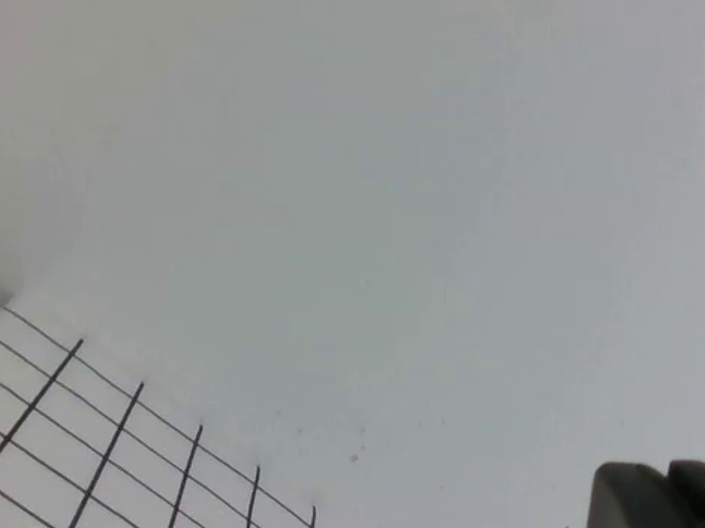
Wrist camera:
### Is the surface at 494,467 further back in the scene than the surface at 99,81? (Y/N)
Y

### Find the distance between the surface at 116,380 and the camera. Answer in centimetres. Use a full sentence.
The camera is separated from the surface at 116,380 by 62.1 centimetres.

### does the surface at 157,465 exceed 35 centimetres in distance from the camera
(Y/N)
Y

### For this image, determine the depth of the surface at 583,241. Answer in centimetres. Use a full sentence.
From the viewpoint of this photo, the surface at 583,241 is 59.6 centimetres away.

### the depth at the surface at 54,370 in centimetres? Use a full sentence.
The picture puts the surface at 54,370 at a depth of 57.3 centimetres.

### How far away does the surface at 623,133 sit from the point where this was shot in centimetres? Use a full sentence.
Looking through the camera, the surface at 623,133 is about 57.2 centimetres away.

